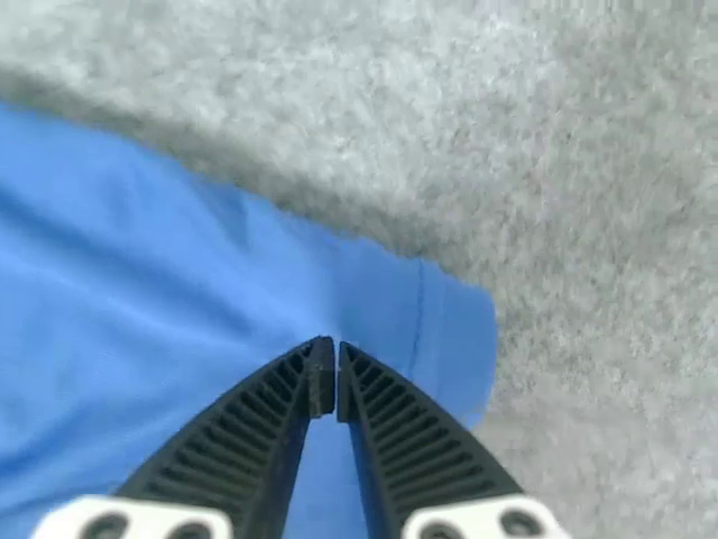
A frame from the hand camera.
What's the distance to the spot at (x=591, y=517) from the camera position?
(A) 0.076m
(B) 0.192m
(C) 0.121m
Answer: B
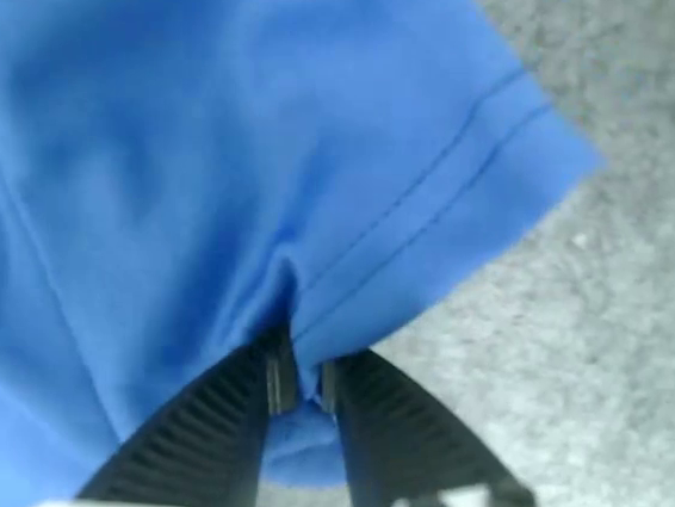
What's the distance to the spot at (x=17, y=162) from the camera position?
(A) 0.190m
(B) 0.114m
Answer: B
